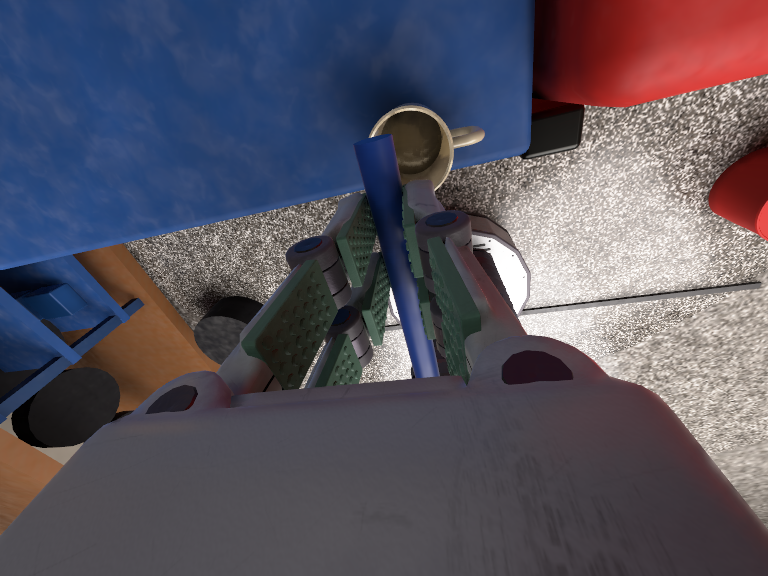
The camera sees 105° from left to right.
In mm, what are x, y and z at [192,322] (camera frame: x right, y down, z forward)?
(-1203, 217, 1842)

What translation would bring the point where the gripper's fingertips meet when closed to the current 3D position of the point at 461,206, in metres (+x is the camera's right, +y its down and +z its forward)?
(0.331, -0.340, 1.143)

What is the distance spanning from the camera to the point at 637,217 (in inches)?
48.42

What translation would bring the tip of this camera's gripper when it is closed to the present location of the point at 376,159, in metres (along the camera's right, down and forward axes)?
(-0.008, -0.036, -0.016)

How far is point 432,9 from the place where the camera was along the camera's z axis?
1.006ft

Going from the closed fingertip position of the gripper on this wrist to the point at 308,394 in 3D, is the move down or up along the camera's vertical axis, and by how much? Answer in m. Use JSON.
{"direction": "down", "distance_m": 0.031}

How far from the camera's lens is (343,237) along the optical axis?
9.4cm

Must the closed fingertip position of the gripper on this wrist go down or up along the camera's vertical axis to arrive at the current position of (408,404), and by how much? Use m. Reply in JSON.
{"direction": "down", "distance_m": 0.028}

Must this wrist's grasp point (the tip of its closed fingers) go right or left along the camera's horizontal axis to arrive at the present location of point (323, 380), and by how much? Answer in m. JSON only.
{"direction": "left", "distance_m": 0.023}

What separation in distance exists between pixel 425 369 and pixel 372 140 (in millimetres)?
128

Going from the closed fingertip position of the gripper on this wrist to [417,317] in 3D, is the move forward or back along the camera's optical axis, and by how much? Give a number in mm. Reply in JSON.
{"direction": "forward", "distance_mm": 28}

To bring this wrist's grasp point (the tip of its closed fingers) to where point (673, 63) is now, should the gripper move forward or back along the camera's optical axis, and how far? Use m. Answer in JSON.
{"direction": "forward", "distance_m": 0.114}

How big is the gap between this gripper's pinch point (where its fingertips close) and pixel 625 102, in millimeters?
320

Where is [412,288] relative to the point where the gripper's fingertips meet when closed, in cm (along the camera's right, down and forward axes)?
(0.9, 1.4, 1.8)

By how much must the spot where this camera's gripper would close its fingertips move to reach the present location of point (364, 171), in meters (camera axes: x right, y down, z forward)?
(-0.013, -0.033, -0.011)

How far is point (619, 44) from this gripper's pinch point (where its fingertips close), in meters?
0.295

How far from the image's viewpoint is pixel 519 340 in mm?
43

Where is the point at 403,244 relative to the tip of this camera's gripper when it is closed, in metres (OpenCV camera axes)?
(0.004, -0.006, 0.005)
